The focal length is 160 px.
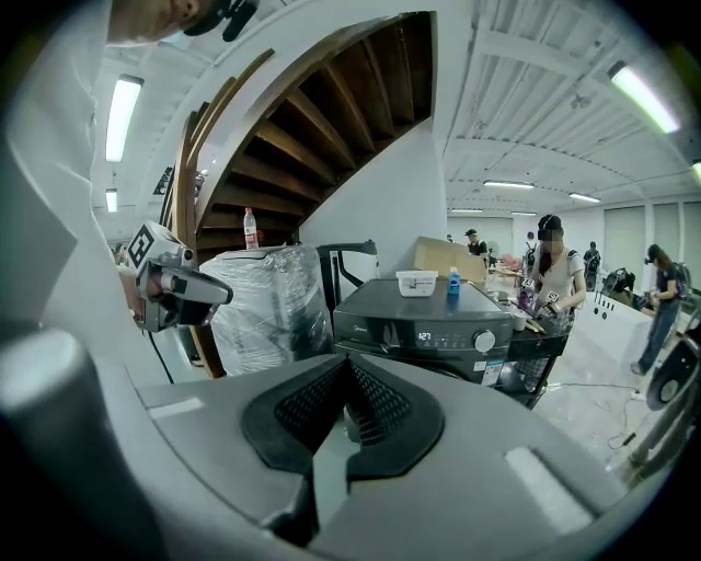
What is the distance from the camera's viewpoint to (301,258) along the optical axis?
0.863 m

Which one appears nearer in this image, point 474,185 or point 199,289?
point 199,289

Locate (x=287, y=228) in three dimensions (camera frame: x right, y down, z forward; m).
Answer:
(-0.846, -0.613, 2.038)

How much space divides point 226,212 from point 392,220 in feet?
5.513

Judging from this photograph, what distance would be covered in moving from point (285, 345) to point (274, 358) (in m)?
0.093

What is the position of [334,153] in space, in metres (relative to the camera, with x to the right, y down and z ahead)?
(-0.165, -1.155, 1.359)

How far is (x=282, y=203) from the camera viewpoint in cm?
158.2

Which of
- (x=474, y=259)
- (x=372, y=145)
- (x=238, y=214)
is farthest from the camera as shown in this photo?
(x=372, y=145)

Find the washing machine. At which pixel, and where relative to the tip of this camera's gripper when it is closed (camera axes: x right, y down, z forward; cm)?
(427,318), offset (23.0, 7.4, 34.5)

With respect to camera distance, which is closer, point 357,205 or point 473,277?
point 473,277

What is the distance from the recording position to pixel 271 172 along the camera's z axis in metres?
1.118

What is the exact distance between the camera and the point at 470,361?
16.15 inches

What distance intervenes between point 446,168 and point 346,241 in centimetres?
284.7

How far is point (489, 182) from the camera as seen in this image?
2.517 meters

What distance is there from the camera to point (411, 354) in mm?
470

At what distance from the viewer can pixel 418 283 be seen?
631 mm

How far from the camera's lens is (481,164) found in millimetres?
2373

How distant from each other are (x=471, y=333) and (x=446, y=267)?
82.1cm
